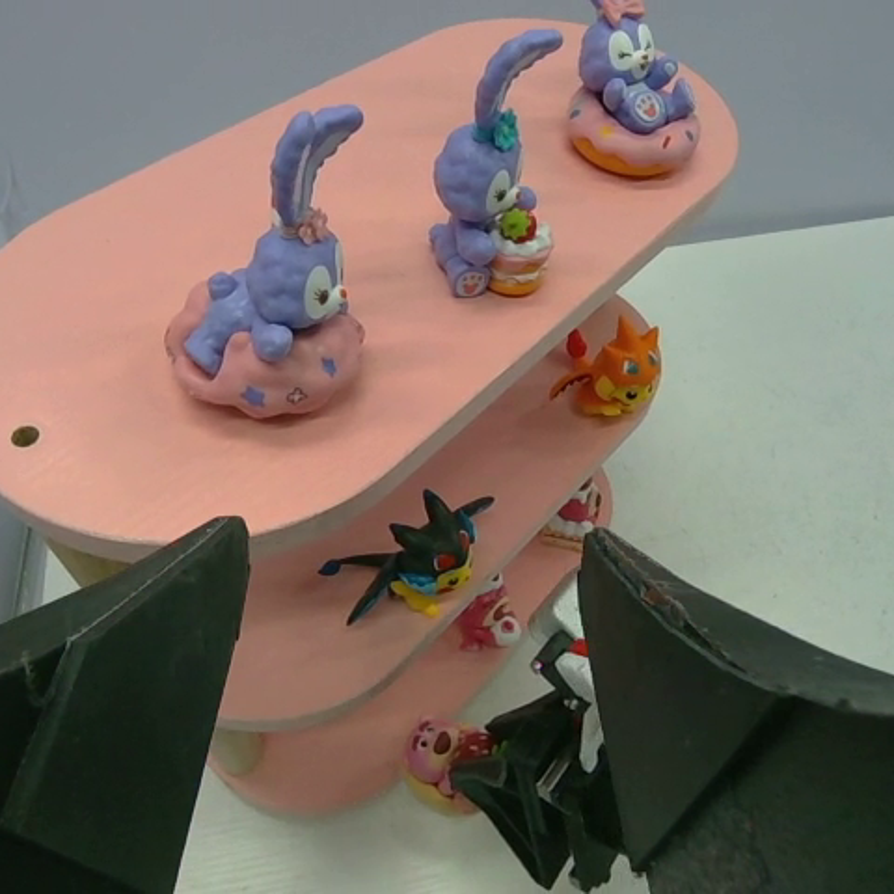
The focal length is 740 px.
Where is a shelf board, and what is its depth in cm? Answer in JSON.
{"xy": [53, 339], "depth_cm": 24.8}
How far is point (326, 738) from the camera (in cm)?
49.2
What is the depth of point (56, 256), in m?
0.272
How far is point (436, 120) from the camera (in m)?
0.345
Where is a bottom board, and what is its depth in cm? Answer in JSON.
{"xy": [317, 772], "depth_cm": 47.9}
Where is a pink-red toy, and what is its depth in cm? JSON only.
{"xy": [487, 624], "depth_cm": 50.9}
